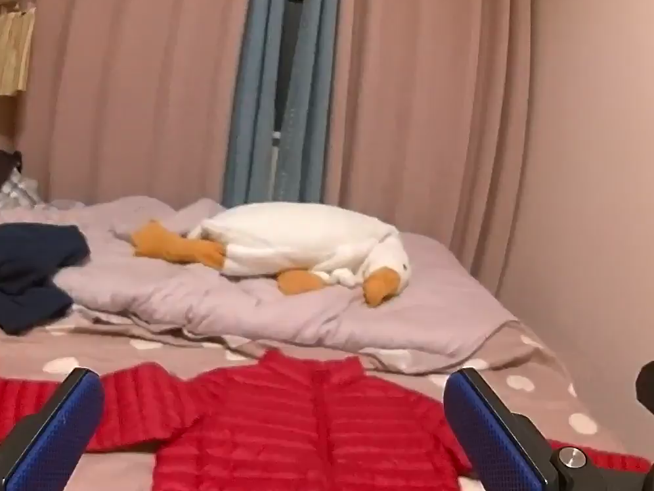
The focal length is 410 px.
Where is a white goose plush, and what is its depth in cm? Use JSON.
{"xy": [312, 246], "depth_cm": 102.1}
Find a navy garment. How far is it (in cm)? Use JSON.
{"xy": [10, 270], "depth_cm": 78.8}
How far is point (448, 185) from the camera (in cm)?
158.4
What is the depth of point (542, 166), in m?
1.418
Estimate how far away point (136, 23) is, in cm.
145.3
